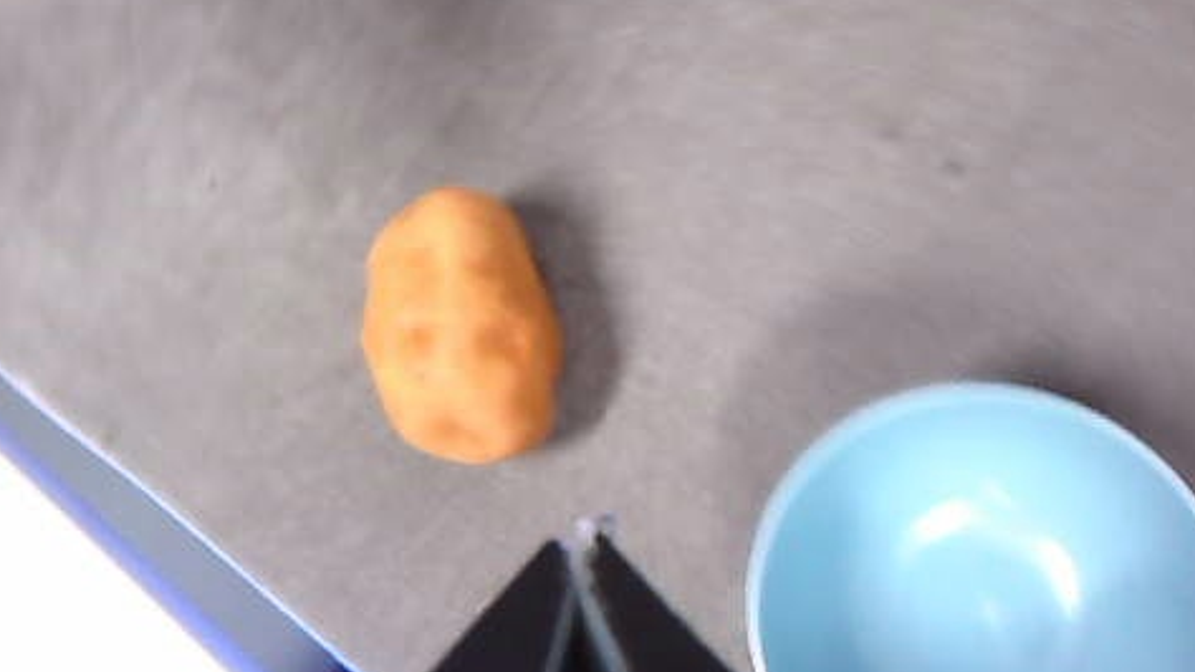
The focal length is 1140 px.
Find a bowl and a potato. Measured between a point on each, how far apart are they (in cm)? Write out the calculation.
Bowl: at (999, 594), depth ≈ 34.5 cm
Potato: at (463, 327), depth ≈ 36.1 cm
Offset across the image ≈ 18.2 cm
Depth offset = 36.1 − 34.5 = 1.6 cm
Straight-line distance = √(offset across the image² + depth offset²) = √(18.2² + 1.6²) = 18.3 cm
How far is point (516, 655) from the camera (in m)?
0.099
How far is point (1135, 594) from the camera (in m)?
0.318
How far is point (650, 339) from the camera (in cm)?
39.7
